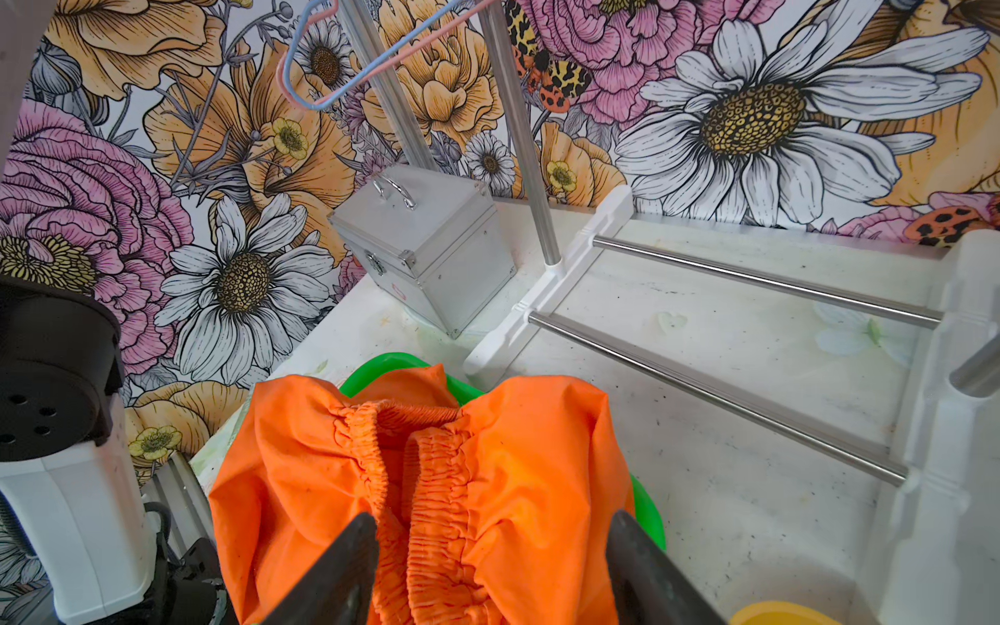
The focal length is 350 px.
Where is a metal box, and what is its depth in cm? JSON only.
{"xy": [432, 250], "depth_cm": 45.8}
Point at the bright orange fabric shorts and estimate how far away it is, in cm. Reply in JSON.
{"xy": [491, 487], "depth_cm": 26.3}
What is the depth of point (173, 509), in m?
0.544
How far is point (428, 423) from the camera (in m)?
0.298
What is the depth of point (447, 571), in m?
0.235
